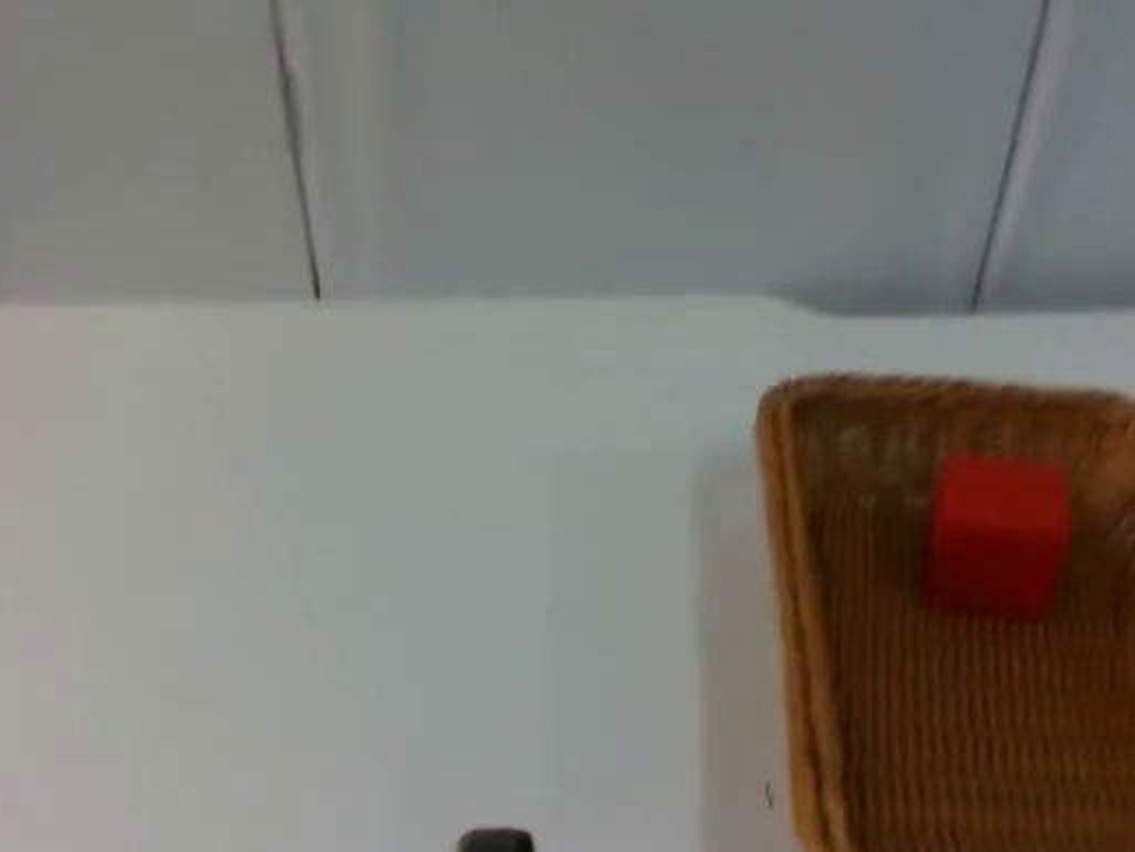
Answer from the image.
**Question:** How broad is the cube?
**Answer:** I'd say 5.3 centimetres.

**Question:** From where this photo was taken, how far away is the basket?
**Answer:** About 53.7 centimetres from the camera.

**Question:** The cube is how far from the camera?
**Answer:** Maybe 55.9 centimetres.

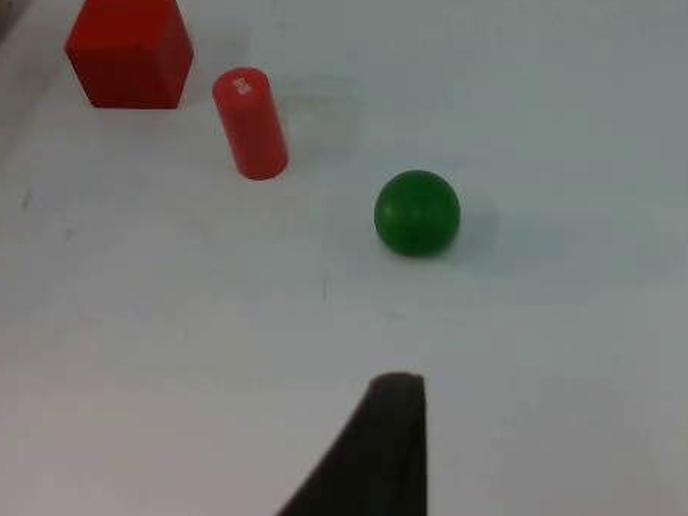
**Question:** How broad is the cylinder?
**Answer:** I'd say 2.9 centimetres.

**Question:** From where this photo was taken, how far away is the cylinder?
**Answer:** About 47.5 centimetres from the camera.

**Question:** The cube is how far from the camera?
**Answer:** Maybe 51.0 centimetres.

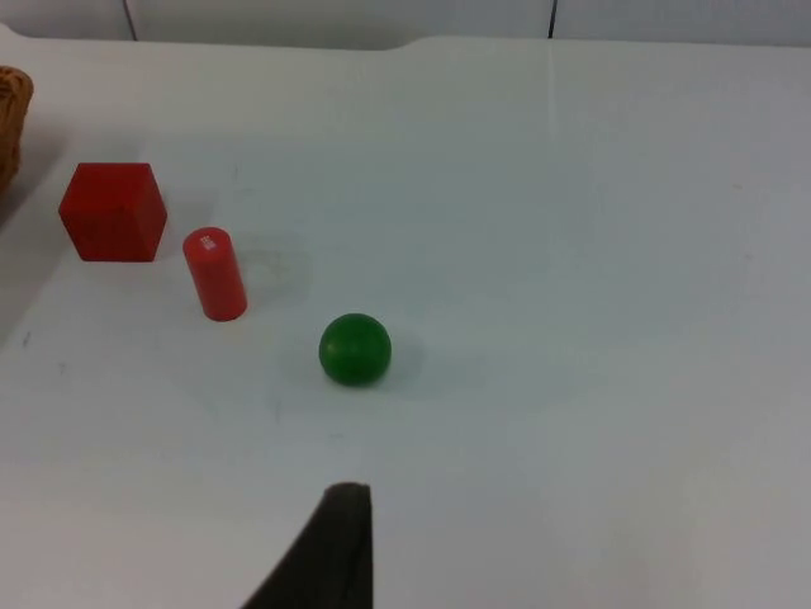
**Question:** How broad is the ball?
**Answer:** I'd say 4.3 centimetres.

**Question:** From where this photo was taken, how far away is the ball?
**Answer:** About 45.6 centimetres from the camera.

